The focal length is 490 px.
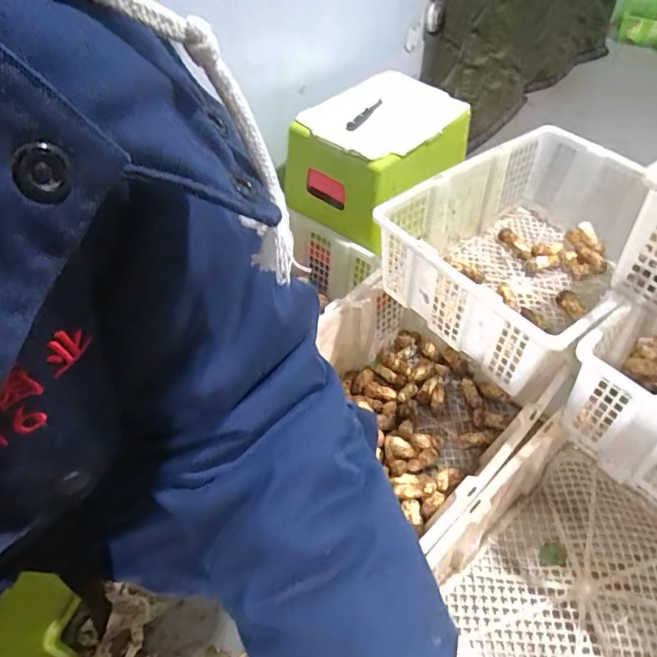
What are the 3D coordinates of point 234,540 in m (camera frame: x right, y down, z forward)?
(-0.049, 0.112, 0.255)

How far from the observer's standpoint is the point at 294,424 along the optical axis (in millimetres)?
278

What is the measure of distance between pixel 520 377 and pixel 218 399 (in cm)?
55.4

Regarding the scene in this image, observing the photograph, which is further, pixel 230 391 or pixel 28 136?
pixel 230 391

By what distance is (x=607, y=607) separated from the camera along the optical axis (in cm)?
67.3

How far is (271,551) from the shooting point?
24.7 cm

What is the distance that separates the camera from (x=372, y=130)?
102.9 cm

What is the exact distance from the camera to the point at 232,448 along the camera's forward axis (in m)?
0.272

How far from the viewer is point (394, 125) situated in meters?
1.023

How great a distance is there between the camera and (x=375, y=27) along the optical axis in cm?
126.1

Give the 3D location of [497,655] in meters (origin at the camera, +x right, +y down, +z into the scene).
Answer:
(0.231, 0.447, 0.644)

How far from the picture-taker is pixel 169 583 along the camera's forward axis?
1.245 ft

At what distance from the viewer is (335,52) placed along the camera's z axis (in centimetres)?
135.6

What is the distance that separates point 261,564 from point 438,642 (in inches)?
3.77

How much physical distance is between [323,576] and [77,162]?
0.707 ft

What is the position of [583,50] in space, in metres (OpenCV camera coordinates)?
(1.019, -1.105, 1.970)

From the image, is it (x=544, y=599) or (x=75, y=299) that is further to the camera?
(x=544, y=599)

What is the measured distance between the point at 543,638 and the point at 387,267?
23.51 inches

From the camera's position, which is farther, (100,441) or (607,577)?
(607,577)

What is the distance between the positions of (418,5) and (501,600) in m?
1.276

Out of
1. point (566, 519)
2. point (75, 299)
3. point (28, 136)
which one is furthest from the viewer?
point (566, 519)

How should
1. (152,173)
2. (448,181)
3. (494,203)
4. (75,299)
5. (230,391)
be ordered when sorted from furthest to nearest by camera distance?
(494,203) > (448,181) > (230,391) > (75,299) > (152,173)
